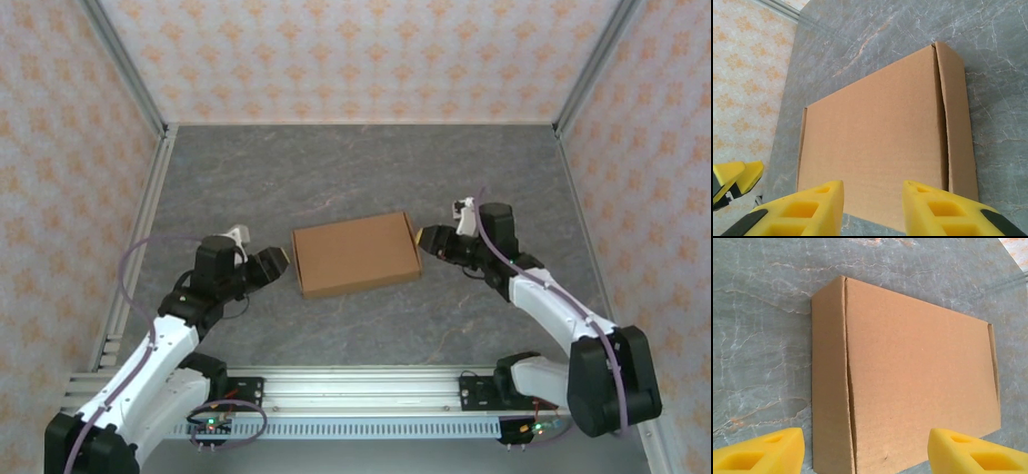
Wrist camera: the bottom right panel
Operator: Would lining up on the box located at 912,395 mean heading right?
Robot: yes
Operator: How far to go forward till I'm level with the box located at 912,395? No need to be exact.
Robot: 11 cm
